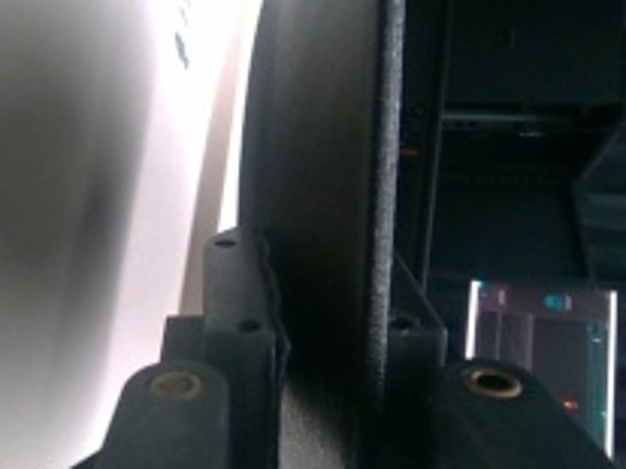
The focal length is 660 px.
Depth estimate for the plate near <328, 180>, please.
A: 11.8 centimeters B: 8.3 centimeters C: 17.0 centimeters D: 5.8 centimeters
B
Between the point at <509, 419> and the point at <143, 65>, which is at greater depth?
A: the point at <509, 419> B: the point at <143, 65>
B
Given the point at <418, 234> and the point at <424, 325>, return the one farther from the camera.
A: the point at <418, 234> B: the point at <424, 325>
A
ok so the point at <418, 34> and the point at <346, 443>, which one is further away from the camera in this shot
A: the point at <418, 34> B: the point at <346, 443>
A
Need depth of the point at <521, 89> from the camera.
A: 80.9 centimeters B: 155.7 centimeters
B
what's the real distance the point at <418, 34> to the plate near <328, 180>
A: 28.1 centimeters B: 146.8 centimeters C: 84.6 centimeters D: 48.8 centimeters
B
